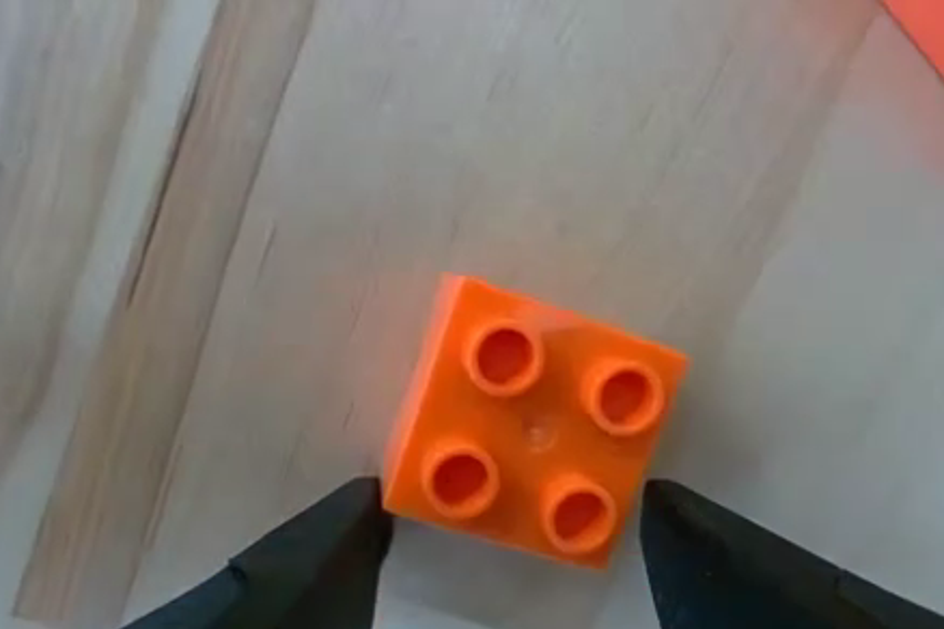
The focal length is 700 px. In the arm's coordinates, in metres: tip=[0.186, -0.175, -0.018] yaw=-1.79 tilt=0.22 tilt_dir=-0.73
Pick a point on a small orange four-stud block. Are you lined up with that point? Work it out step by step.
Small orange four-stud block: at (537, 421)
Going straight down, the gripper lands at: (522, 516)
Offset right in the image: about 0.000 m
Offset up in the image: about 0.018 m
Image right, in the arm's axes = (cos(yaw), sin(yaw)) = (cos(-1.79), sin(-1.79)) = (-0.217, -0.976)
Image up, in the arm's axes = (-sin(yaw), cos(yaw)) = (0.976, -0.217)
Move = offset right * image right + offset up * image up = 0.000 * (-0.217, -0.976) + 0.018 * (0.976, -0.217) = (0.018, -0.004) m
Goal = tip + move = (0.186, -0.175) + (0.018, -0.004) = (0.204, -0.179) m
Distance to move = sqrt(0.018^2 + (-0.004)^2) = 0.018 m
Lined up (within 0.02 m)? 0.018 < 0.02, so yes
